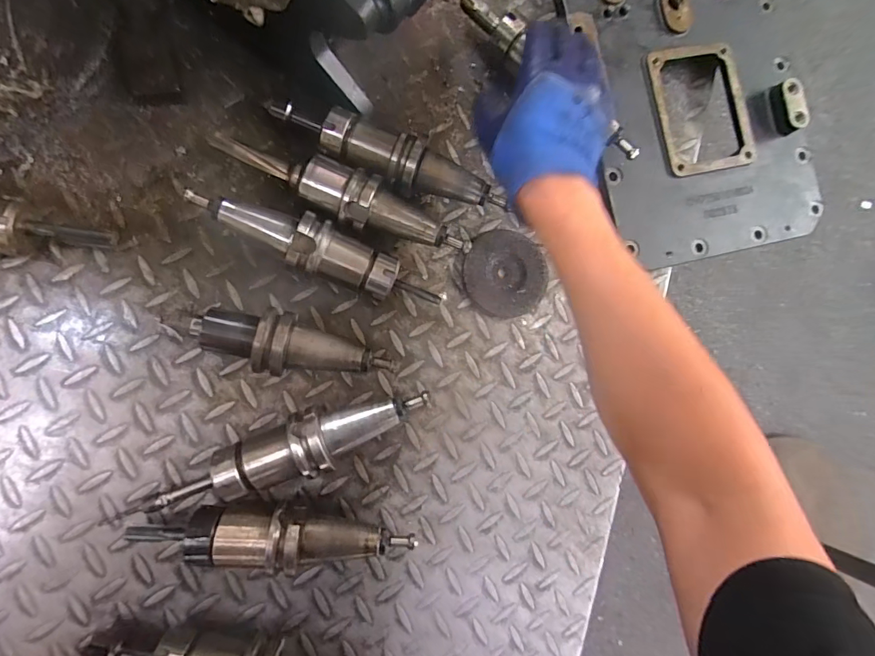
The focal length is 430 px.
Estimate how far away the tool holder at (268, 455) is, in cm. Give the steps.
Endpoints: (111, 521), (403, 397)
True span ~ 28.8 cm
Span in the image = sqrt((403 - 111)**2 + (521 - 397)**2) = 317 px
Depth = focal length * true span / span in the image = 430 * 28.8 / 317 = 39.1 cm
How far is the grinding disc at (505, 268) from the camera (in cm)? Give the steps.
Endpoints: (505, 229), (505, 319)
True span ~ 9.8 cm
Span in the image = 319 - 229 = 90 px
Depth = focal length * true span / span in the image = 430 * 9.8 / 90 = 46.8 cm
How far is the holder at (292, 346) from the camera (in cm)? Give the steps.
Endpoints: (200, 347), (393, 361)
True span ~ 17.9 cm
Span in the image = sqrt((393 - 200)**2 + (361 - 347)**2) = 194 px
Depth = focal length * true span / span in the image = 430 * 17.9 / 194 = 39.7 cm
